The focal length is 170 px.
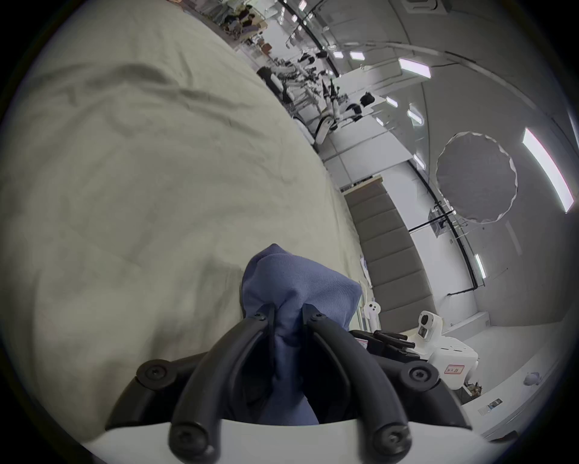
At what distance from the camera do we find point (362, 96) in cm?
192.3

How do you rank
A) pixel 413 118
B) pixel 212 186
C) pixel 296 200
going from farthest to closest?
pixel 413 118
pixel 296 200
pixel 212 186

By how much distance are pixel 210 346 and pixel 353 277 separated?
0.560 m

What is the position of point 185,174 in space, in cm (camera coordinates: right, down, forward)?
(-9.4, -5.3, 13.2)

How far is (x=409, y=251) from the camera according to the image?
2.933 feet

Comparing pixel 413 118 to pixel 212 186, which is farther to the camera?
pixel 413 118

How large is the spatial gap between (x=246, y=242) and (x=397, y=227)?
113.3 cm

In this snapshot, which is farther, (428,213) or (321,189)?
(428,213)

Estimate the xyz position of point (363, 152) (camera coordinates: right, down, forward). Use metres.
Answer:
(1.483, -1.612, 2.982)

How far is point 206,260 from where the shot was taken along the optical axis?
0.124m

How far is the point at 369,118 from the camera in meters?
3.304

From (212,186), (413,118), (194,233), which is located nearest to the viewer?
(194,233)

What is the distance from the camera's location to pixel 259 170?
0.851 ft

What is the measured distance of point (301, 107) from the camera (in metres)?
3.679

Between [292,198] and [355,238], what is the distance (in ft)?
2.539

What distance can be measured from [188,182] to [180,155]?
0.031m

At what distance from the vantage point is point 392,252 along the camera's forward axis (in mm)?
957

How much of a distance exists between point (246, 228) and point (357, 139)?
13.086 ft

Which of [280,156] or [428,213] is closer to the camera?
[280,156]

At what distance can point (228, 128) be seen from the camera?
8.68 inches

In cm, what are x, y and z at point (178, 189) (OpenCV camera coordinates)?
(-9.2, -3.6, 12.1)

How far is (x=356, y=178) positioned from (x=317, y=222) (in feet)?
9.193

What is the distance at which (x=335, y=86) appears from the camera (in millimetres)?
1693
